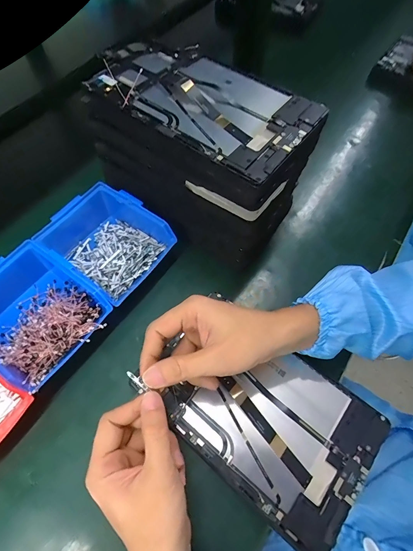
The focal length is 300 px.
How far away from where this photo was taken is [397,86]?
58.8cm

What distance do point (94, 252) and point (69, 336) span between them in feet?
0.438

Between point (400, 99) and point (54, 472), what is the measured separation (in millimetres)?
814

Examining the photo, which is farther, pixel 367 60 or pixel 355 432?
pixel 367 60

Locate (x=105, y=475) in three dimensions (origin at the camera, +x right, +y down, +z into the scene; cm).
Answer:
(-7.8, 15.5, 23.3)

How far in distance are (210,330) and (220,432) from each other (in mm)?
124

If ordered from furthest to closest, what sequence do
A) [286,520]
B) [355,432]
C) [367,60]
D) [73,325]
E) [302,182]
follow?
[367,60] > [302,182] > [73,325] > [355,432] > [286,520]

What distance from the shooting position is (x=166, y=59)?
376mm

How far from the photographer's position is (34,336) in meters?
0.341

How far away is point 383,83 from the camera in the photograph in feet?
2.058

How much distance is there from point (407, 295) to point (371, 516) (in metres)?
0.223

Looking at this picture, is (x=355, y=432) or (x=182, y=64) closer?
(x=355, y=432)

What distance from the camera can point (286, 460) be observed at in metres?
0.302

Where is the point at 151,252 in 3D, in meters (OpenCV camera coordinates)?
(-0.074, -0.031, 0.406)

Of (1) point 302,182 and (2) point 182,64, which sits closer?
(2) point 182,64

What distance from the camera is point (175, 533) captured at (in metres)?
0.218

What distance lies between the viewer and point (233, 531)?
294 millimetres

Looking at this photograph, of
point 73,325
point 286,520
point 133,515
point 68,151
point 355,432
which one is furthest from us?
point 68,151

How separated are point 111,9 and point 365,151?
1.508m

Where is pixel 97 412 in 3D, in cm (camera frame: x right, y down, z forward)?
(-12.4, 15.7, 34.4)

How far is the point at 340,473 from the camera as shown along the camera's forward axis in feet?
0.970

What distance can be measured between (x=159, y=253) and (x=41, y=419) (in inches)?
9.30

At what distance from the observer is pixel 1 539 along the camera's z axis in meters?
0.289
